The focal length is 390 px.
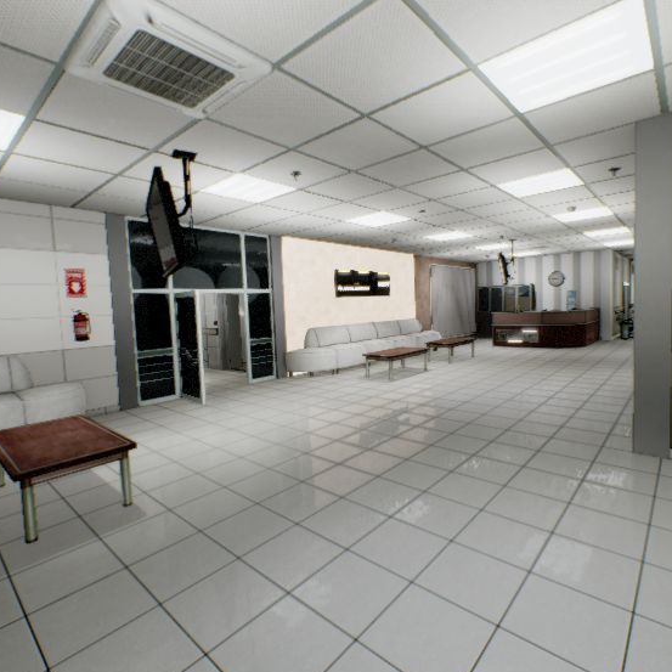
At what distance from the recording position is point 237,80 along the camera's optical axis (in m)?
2.76

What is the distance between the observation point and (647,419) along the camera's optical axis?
148 inches

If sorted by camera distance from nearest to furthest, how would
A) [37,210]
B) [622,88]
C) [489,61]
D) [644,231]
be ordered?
[489,61], [622,88], [644,231], [37,210]

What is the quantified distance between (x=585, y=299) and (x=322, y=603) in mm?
15589

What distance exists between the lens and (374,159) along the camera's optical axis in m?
4.46

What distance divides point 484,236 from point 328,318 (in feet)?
15.1

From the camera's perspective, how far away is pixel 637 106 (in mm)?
3336

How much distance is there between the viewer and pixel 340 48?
8.23 feet

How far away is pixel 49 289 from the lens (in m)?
6.00

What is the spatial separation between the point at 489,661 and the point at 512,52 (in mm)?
3529

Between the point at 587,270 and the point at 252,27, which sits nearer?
the point at 252,27

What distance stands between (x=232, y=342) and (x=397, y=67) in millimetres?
9103

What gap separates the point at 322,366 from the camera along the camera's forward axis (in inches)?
355

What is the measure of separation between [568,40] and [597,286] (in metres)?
14.0

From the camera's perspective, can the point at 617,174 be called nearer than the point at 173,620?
No

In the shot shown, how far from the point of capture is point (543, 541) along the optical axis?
2552 mm

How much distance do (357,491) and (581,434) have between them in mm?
2915

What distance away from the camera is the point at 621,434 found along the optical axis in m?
4.41

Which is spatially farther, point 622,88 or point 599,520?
point 622,88

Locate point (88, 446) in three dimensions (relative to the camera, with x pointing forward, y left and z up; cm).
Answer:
(334, 205, -92)

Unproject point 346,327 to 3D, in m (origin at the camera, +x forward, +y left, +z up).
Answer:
(10.56, -0.32, 0.23)

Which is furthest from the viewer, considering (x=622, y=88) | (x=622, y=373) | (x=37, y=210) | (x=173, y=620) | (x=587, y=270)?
(x=587, y=270)

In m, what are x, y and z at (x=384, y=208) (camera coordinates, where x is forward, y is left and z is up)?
(6.73, -0.86, 2.23)
